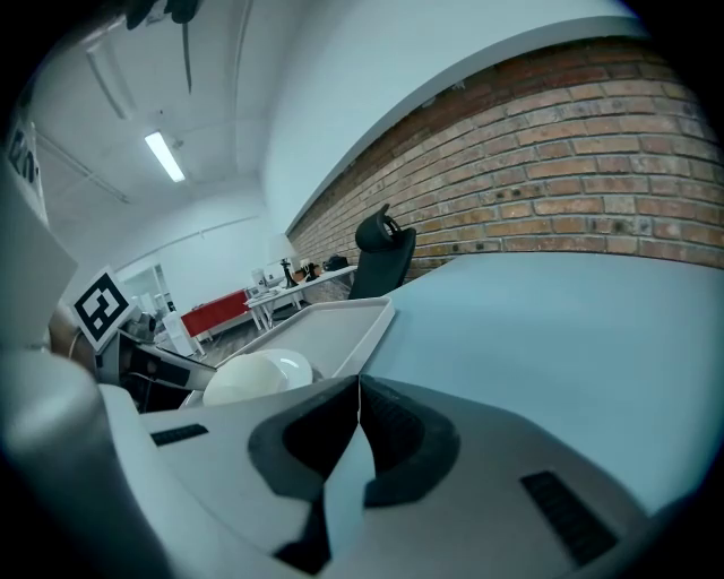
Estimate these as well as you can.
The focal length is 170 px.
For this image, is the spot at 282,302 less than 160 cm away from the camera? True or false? false
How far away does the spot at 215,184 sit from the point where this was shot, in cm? 260.1
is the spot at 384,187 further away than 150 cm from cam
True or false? false
